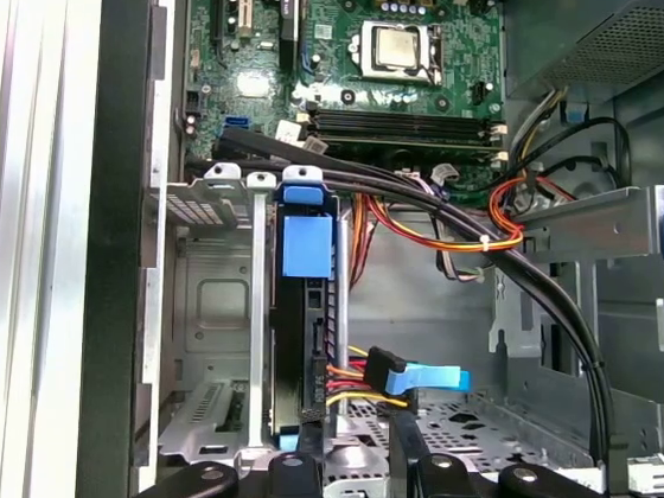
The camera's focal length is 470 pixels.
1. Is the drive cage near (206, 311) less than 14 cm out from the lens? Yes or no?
no
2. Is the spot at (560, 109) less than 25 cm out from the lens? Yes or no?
no
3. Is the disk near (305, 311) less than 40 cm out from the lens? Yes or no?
yes
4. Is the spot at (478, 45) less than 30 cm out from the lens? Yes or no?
no
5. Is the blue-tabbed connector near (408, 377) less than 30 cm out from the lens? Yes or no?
yes
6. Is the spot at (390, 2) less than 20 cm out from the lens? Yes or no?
no
